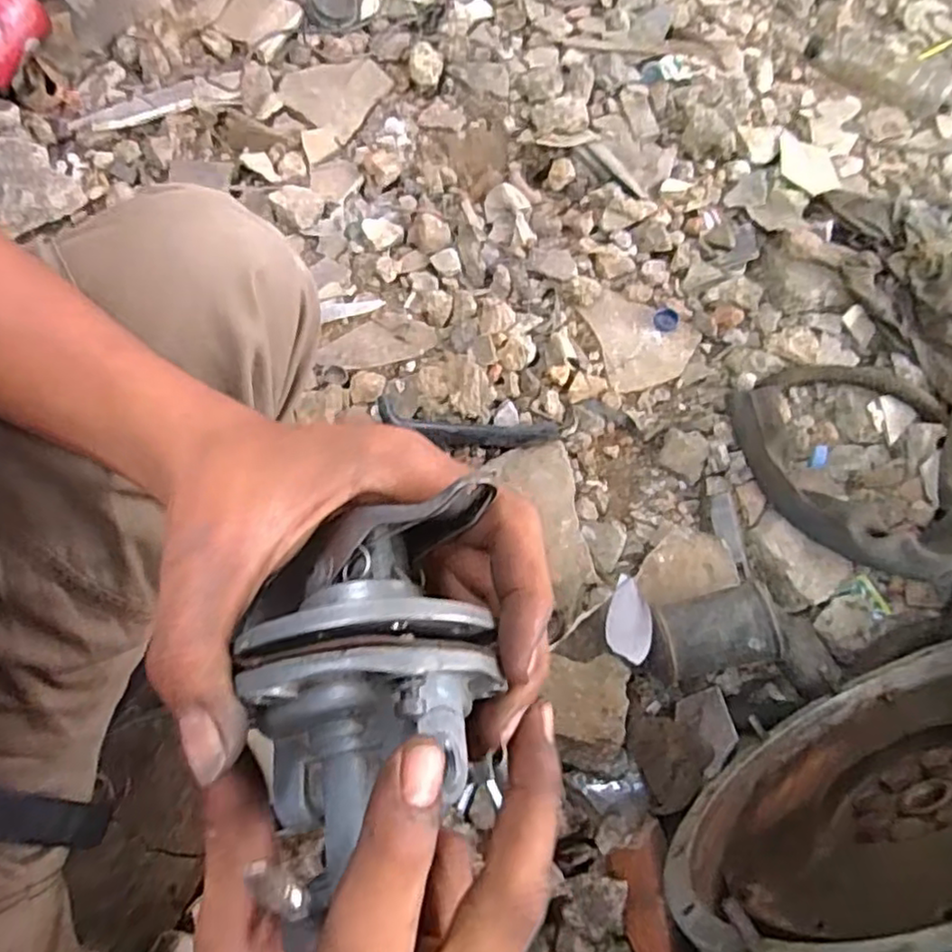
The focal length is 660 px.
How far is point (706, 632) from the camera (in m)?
0.641
